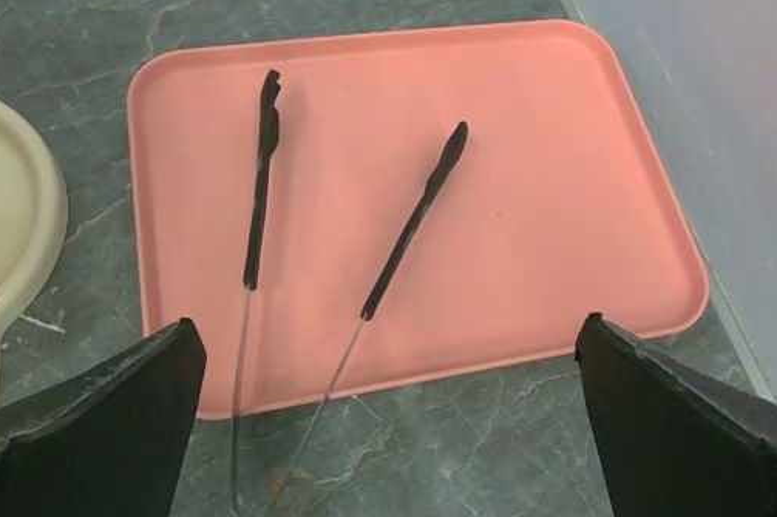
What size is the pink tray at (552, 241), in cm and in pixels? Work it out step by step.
True span ≈ 30.8 cm
Edge pixels: (137, 246), (654, 152)
Apparent span = √((654 - 137)² + (246 - 152)²) = 525 px
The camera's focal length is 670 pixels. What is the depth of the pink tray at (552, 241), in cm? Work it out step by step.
Distance = focal length × true span / apparent span = 670 × 30.8 / 525 = 39.3 cm
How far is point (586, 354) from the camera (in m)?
0.145
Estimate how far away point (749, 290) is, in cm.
40.3
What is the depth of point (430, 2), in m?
0.454
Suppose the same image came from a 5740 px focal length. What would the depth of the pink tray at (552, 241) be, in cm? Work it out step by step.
Distance = focal length × true span / apparent span = 5740 × 30.8 / 525 = 336.7 cm
